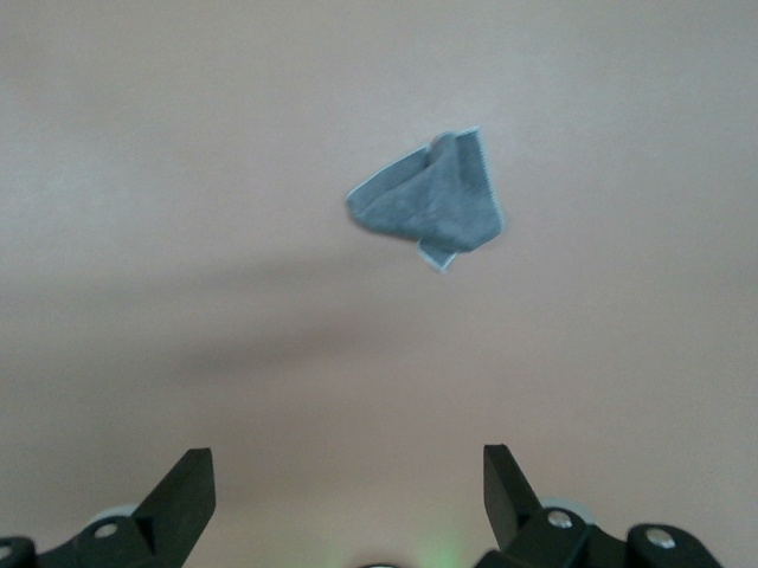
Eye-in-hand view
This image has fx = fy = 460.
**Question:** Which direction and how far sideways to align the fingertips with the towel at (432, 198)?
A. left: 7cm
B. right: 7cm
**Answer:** B. right: 7cm

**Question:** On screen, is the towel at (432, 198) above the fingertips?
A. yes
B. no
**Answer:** A. yes

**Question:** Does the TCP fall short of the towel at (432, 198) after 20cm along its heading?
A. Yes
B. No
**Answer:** A. Yes

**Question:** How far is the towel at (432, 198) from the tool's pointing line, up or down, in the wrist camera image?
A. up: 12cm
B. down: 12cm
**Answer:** A. up: 12cm

